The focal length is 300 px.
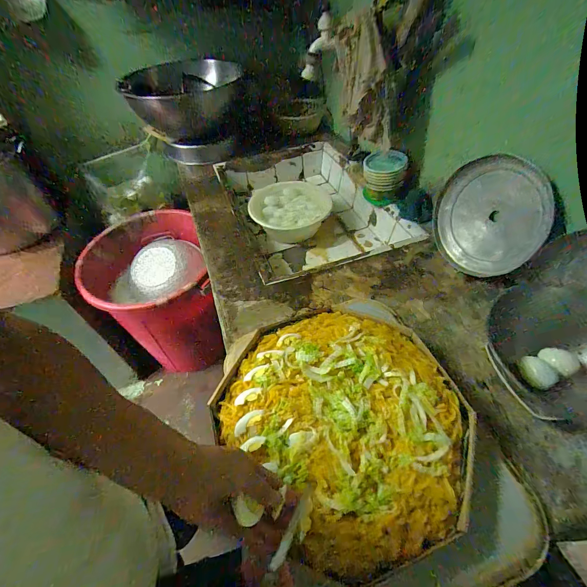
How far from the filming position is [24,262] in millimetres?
957

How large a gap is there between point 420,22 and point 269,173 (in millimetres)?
645

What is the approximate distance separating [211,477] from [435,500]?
0.28 metres

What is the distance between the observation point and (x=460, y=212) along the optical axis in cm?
68.1

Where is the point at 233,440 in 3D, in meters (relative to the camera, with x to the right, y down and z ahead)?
(-0.084, 0.205, 0.419)

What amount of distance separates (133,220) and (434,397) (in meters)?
1.26

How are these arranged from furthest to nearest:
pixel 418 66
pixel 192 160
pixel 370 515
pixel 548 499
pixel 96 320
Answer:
pixel 192 160
pixel 96 320
pixel 418 66
pixel 548 499
pixel 370 515

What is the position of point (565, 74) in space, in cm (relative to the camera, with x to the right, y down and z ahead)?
(50.4, -40.7, 55.9)

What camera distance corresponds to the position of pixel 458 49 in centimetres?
60.1

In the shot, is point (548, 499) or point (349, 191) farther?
point (349, 191)

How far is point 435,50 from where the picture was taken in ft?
1.98

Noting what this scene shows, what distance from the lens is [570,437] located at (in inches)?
17.02

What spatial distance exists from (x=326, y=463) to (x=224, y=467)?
131 millimetres

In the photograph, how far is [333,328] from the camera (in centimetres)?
52.9

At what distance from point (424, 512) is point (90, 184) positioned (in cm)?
139.0

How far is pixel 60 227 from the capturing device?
41.45 inches

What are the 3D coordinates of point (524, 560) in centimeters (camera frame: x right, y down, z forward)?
(27.7, 31.9, 36.1)

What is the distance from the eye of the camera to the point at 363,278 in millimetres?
679

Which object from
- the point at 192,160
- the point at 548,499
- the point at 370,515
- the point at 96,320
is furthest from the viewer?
the point at 192,160

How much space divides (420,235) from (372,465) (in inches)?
21.90

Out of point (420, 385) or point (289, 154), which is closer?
point (420, 385)

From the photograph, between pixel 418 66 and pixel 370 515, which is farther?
pixel 418 66

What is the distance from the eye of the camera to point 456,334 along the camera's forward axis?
56.8 centimetres
